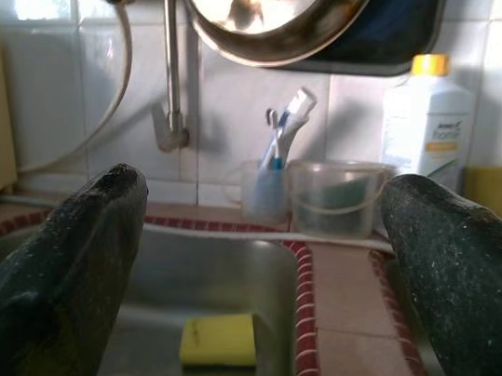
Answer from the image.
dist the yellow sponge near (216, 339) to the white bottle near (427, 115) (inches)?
Roughly 14.5 in.

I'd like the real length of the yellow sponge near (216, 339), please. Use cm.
Roughly 9.2 cm.

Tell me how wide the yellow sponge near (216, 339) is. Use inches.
Roughly 2.5 in.

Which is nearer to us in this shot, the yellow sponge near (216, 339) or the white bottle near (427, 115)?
The white bottle.

